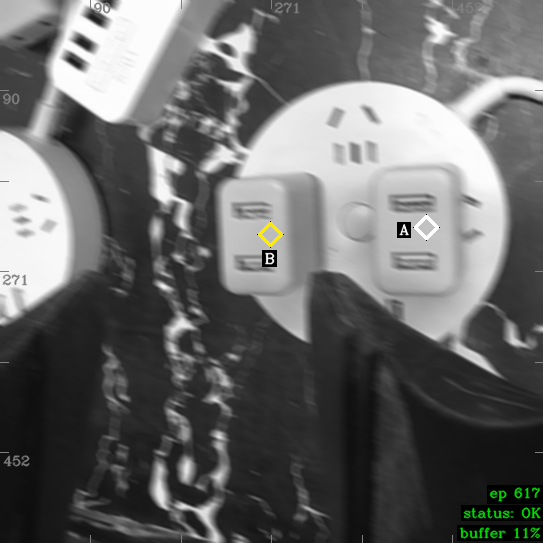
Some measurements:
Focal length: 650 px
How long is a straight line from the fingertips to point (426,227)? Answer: Close to 8.1 cm.
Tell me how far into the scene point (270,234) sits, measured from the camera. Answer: Close to 21.7 cm.
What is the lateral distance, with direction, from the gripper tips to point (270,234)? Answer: About 1.8 cm right, I think.
